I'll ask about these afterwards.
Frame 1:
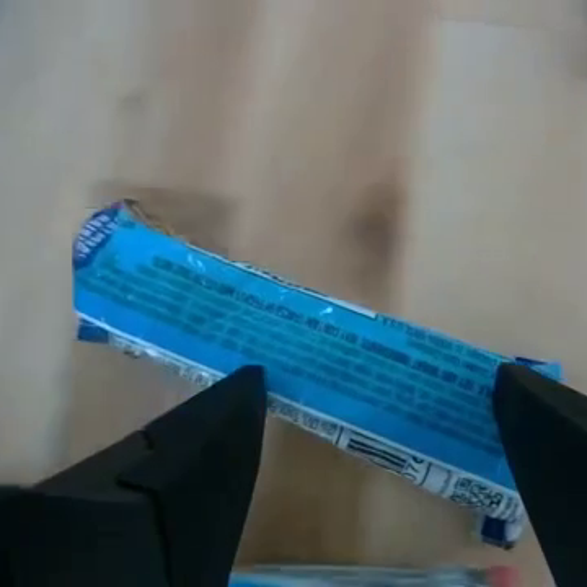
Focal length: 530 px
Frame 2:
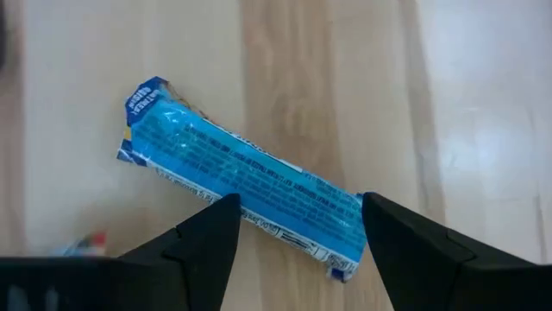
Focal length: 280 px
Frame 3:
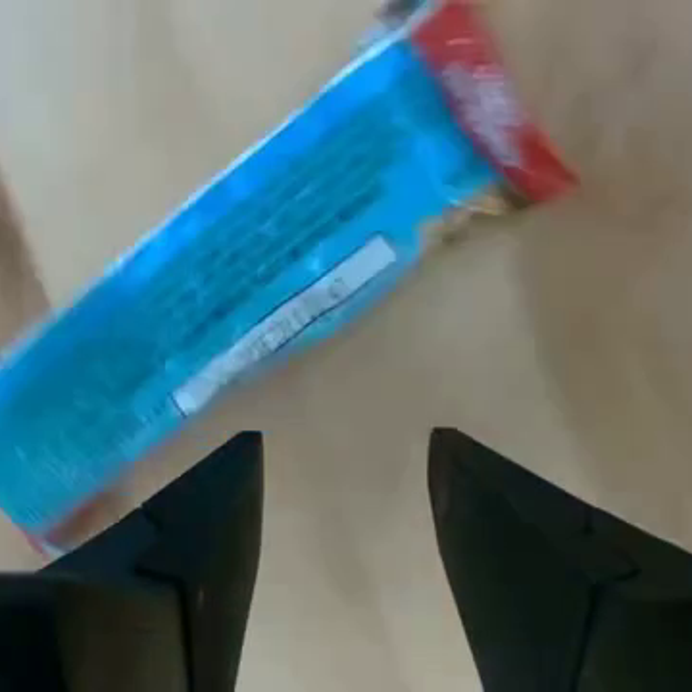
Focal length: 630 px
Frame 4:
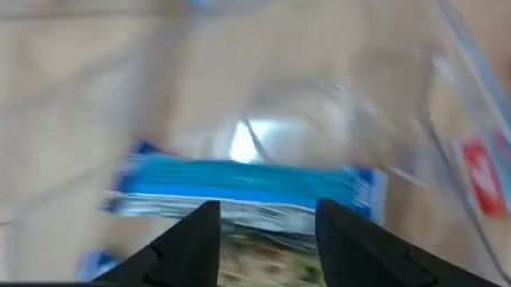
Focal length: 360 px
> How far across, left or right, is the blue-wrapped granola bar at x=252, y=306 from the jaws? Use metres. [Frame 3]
left 0.017
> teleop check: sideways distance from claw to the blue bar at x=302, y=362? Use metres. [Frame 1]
left 0.017
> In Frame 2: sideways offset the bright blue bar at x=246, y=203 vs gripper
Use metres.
left 0.023
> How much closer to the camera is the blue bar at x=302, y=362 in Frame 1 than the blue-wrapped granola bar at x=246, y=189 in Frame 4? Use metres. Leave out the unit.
0.066
